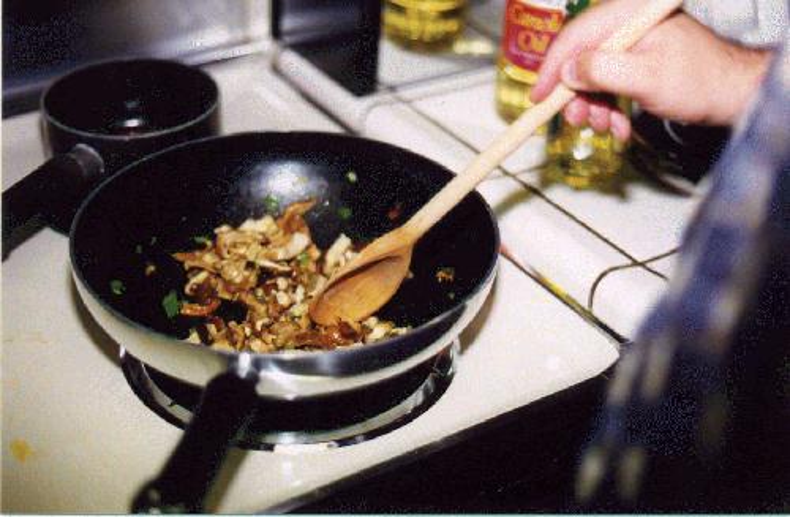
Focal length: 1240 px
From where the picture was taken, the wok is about 994 mm away.
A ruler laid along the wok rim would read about 257 mm.
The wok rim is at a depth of 749 mm.
